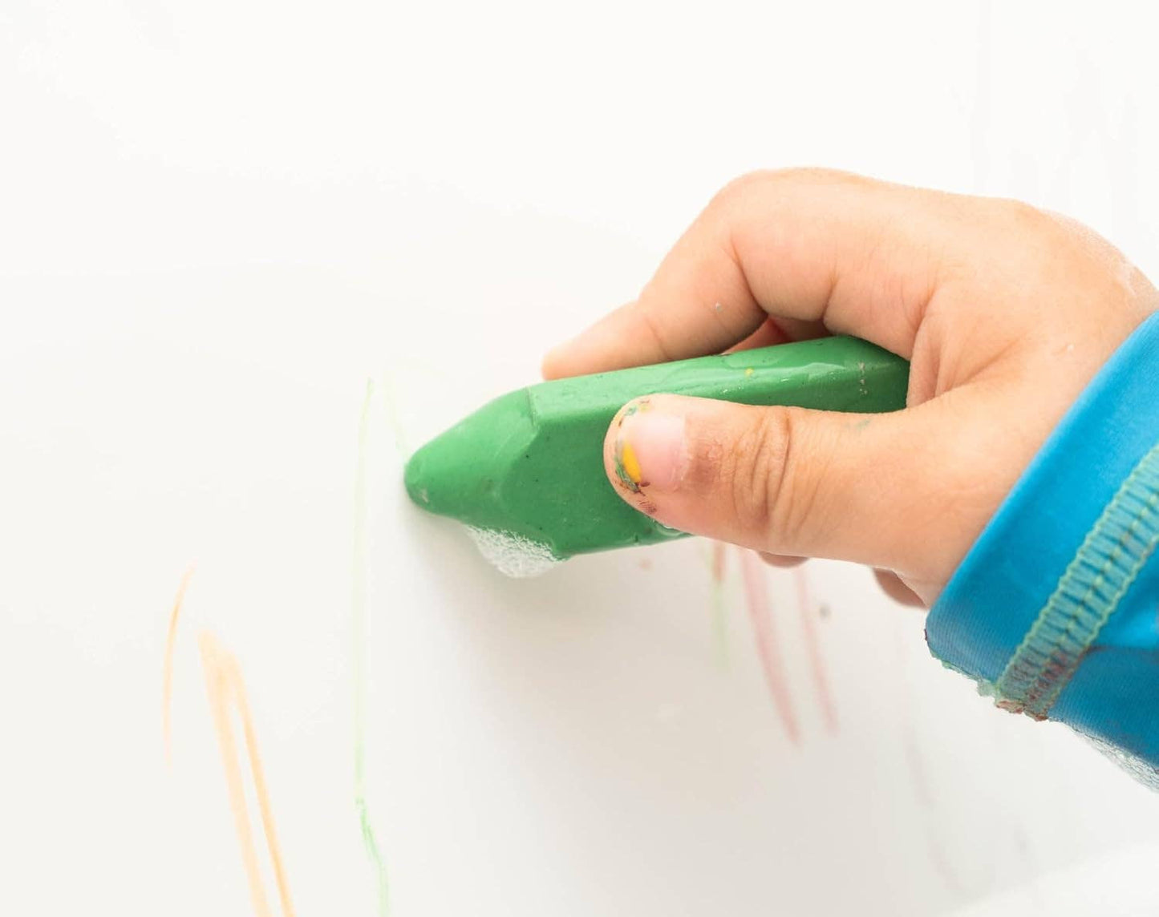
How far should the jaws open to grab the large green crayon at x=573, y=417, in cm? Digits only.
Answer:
2.6
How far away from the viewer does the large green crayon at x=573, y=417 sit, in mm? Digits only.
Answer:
231
